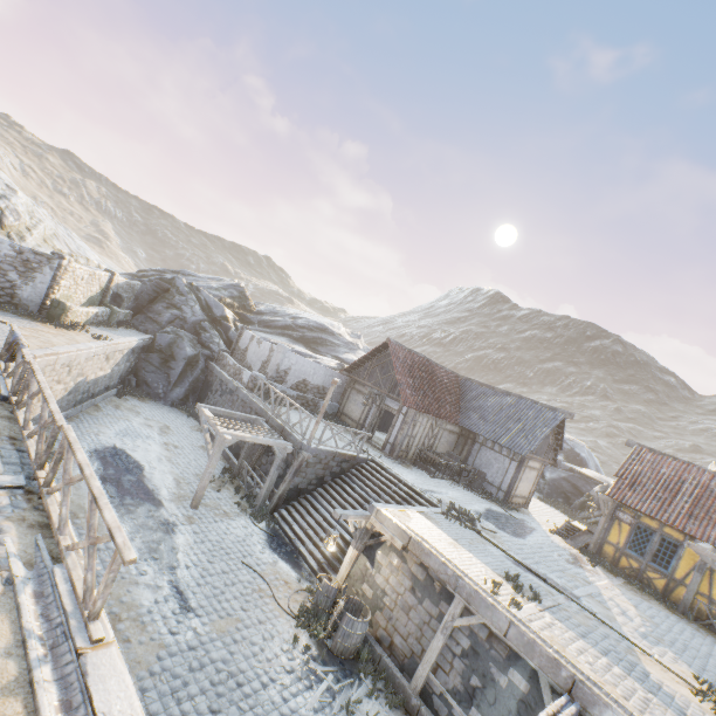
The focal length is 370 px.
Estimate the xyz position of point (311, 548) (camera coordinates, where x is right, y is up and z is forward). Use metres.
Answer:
(-1.71, -7.05, 13.71)

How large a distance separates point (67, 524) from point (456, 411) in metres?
20.9

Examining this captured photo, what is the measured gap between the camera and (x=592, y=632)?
31.8 feet

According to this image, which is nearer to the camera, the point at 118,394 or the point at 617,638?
the point at 617,638

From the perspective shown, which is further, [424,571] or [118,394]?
[118,394]

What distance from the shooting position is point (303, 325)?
37.9 m

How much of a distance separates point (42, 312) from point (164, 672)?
56.7ft

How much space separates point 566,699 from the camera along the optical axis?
23.0 ft

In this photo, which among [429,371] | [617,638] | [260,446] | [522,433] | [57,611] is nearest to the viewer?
[57,611]

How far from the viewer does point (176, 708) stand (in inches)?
273

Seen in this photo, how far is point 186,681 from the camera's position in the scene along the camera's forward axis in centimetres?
751

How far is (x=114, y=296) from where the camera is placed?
25090 mm

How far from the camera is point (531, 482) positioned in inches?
855

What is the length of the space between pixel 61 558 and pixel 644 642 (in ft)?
46.6

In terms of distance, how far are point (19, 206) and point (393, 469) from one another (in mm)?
27891

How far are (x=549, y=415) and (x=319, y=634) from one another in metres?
16.8

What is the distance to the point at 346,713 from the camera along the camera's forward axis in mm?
8246

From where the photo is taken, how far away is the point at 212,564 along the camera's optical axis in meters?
11.2

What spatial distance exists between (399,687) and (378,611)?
5.82 ft

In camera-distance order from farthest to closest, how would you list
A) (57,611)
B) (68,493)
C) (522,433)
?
(522,433)
(68,493)
(57,611)

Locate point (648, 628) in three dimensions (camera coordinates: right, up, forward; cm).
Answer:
(905, -845, 1157)

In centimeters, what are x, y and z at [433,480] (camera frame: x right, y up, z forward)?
(387, -631, 1916)

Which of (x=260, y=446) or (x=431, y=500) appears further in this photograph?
(x=260, y=446)
